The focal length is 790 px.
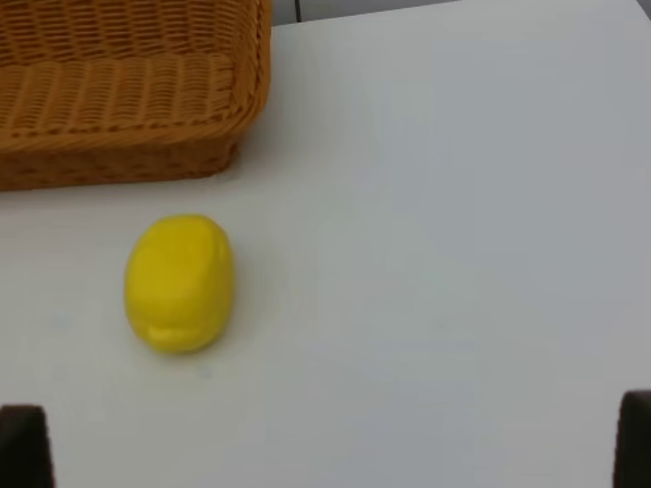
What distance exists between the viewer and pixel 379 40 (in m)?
0.649

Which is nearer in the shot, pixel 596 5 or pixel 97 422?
pixel 97 422

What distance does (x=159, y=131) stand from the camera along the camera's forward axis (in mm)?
493

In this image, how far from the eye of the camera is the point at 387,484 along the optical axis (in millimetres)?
397

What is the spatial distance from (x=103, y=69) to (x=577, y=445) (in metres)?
0.456

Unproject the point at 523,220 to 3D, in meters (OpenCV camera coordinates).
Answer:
(0.125, -0.015, 0.509)

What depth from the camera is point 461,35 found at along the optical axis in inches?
25.46

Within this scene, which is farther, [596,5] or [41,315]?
[596,5]

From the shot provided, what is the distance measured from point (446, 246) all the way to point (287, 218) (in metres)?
0.105

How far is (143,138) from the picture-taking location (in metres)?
0.489

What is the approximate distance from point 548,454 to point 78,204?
33.8 centimetres

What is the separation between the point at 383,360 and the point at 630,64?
1.063 ft

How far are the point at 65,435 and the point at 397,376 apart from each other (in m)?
0.181

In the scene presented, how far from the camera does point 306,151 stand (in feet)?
1.854

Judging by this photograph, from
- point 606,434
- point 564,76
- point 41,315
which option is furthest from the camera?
point 564,76

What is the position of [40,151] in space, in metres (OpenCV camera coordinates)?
(-0.177, -0.057, 0.491)

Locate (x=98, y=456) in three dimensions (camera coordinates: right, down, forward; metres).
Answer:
(-0.118, 0.111, 0.415)

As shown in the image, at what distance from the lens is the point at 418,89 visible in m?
0.604

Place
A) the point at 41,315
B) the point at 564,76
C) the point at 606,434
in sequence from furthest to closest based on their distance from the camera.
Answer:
the point at 564,76, the point at 41,315, the point at 606,434

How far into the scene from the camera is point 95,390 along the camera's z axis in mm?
442

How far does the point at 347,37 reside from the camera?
0.655m

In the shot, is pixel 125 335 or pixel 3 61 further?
pixel 3 61

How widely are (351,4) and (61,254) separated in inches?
13.48
